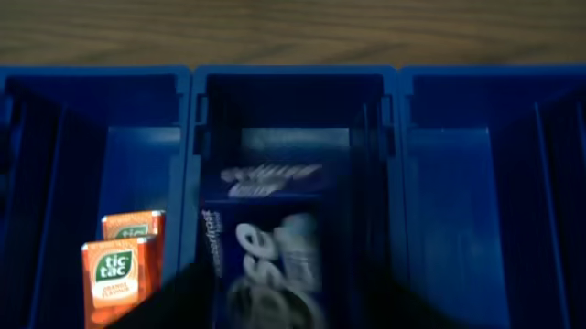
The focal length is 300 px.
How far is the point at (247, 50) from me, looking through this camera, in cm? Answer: 23.7 centimeters.
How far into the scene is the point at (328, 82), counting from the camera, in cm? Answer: 15.3 centimeters.
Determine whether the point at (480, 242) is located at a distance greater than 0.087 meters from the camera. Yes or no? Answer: Yes.
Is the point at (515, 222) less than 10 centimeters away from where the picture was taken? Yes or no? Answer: No.
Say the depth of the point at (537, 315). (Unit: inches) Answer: 6.8 inches.
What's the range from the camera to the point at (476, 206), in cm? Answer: 20.8 centimeters.
